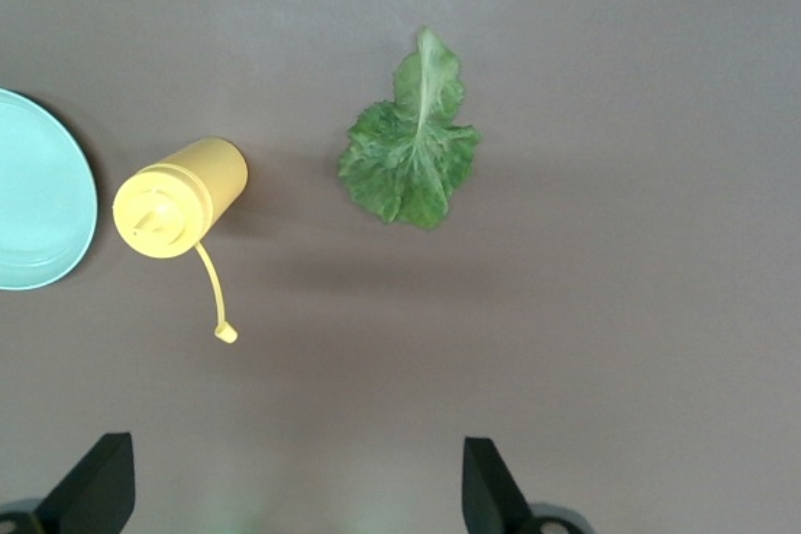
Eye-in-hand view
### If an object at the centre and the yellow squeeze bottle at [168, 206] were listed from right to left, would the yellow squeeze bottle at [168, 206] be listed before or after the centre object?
after

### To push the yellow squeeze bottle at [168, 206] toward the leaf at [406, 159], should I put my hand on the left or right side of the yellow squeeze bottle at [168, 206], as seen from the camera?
left

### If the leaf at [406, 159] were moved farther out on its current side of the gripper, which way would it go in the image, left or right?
right

